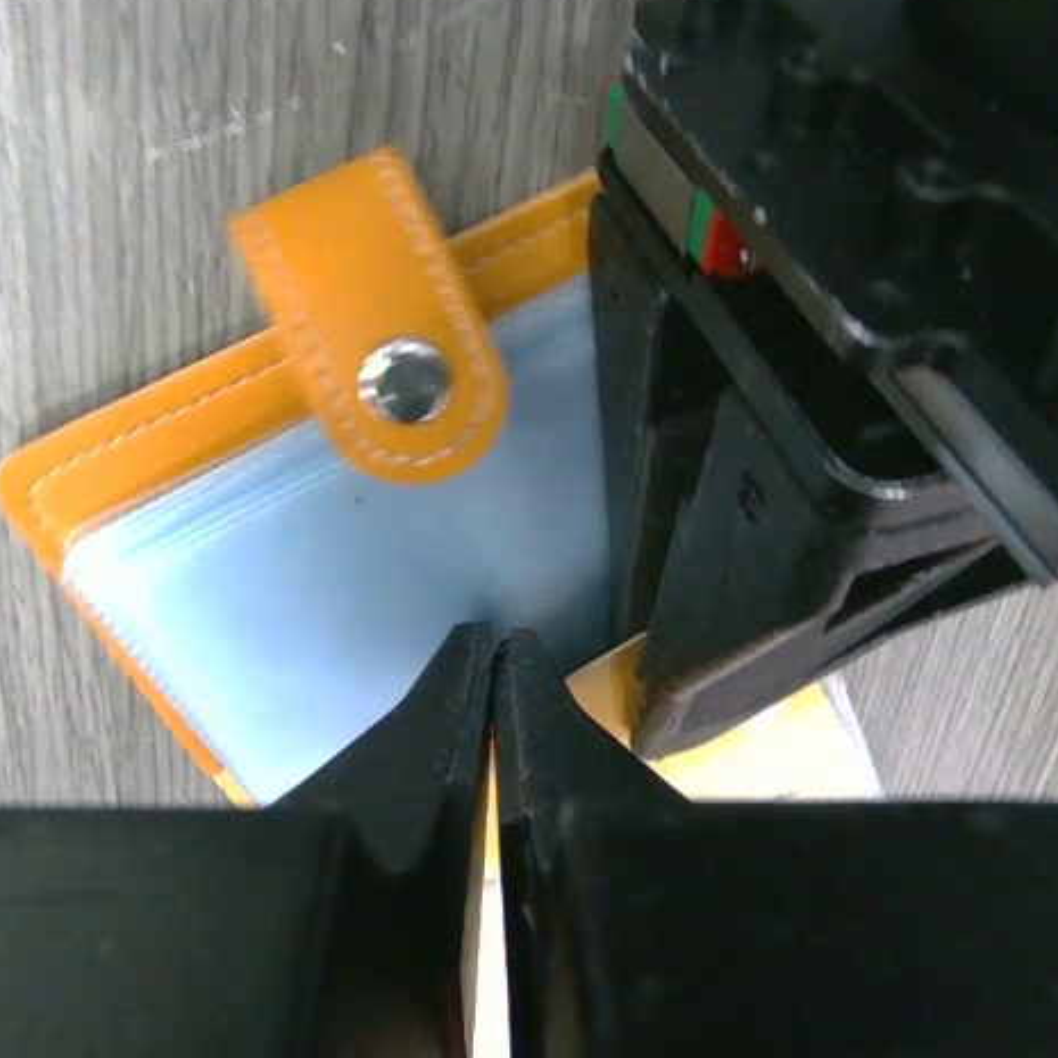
Q1. Can the camera see the card holder right now?
A1. yes

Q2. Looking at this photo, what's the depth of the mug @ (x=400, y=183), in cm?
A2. not visible

Q3. Find the round snap stud. Give the pixel, then the depth in cm.
A3. (x=410, y=376), 12.1 centimeters

